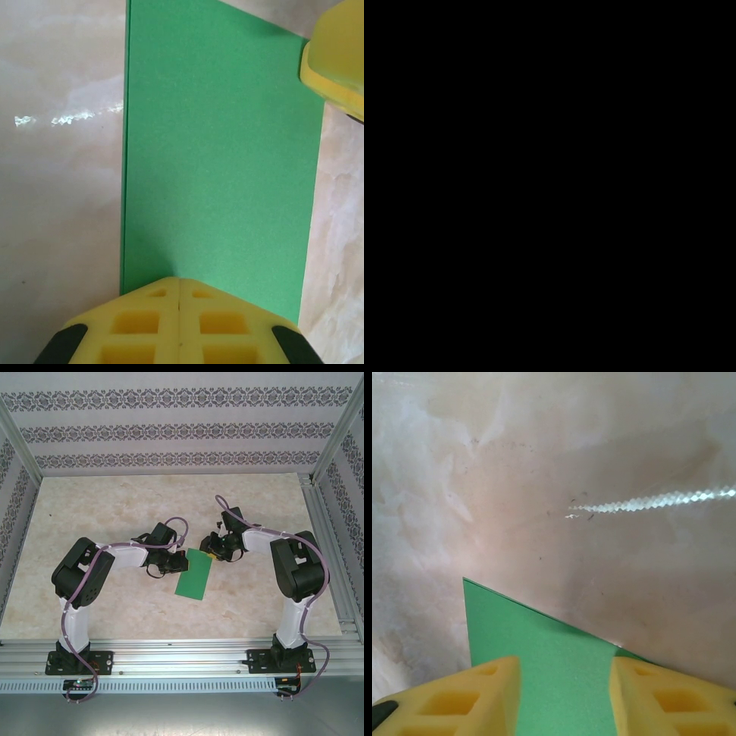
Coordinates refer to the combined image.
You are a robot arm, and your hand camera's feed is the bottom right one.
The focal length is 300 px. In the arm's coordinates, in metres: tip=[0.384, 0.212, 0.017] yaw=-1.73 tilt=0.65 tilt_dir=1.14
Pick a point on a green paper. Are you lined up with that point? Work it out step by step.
Green paper: pixel (550, 653)
Spot straight below the gripper: (576, 661)
Error right in the image ≈ -0.011 m
Error up in the image ≈ -0.001 m
Image right, in the arm's axes = (cos(yaw), sin(yaw)) = (cos(-1.73), sin(-1.73)) = (-0.159, -0.987)
Image up, in the arm's axes = (-sin(yaw), cos(yaw)) = (0.987, -0.159)
Move = error right × image right + error up × image up = -0.011 × (-0.159, -0.987) + (-0.001) × (0.987, -0.159) = (0.001, 0.011) m
Goal = tip + move = (0.384, 0.212) + (0.001, 0.011) = (0.385, 0.223) m
Length of the move = √(0.001² + 0.011²) = 0.011 m
Lined up (within 0.02 m)? 0.011 < 0.02, so yes
